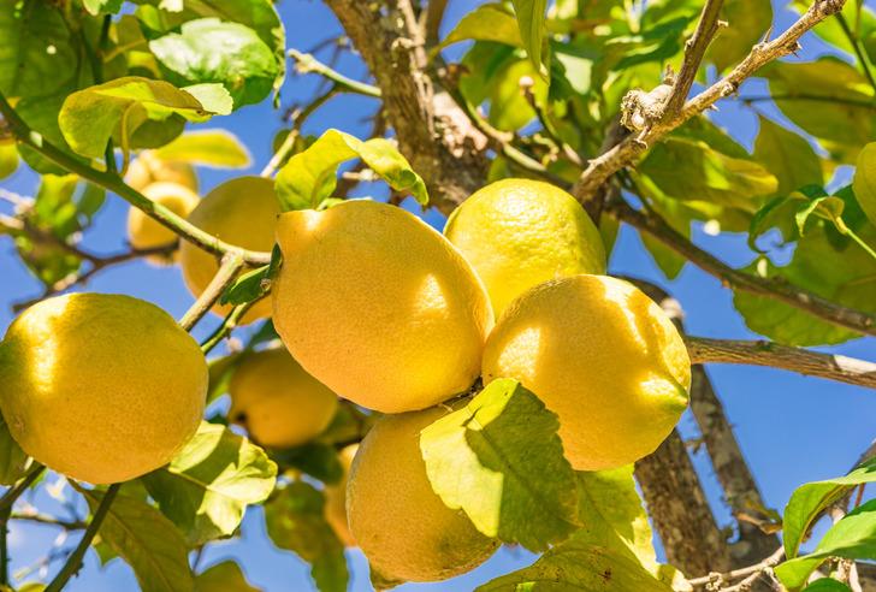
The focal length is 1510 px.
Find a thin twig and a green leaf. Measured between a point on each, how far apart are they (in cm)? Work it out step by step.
Thin twig: pixel (213, 290), depth ≈ 62.0 cm
Green leaf: pixel (504, 467), depth ≈ 48.0 cm
Offset across the image ≈ 12.7 cm
Depth offset = 62.0 − 48.0 = 14.0 cm
Total distance = √(offset across the image² + depth offset²) = √(12.7² + 14.0²) = 18.9 cm
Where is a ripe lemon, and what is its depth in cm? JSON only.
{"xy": [379, 306], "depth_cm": 52.4}
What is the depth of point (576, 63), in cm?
77.3
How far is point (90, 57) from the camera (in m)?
0.741
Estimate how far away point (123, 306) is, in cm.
58.6
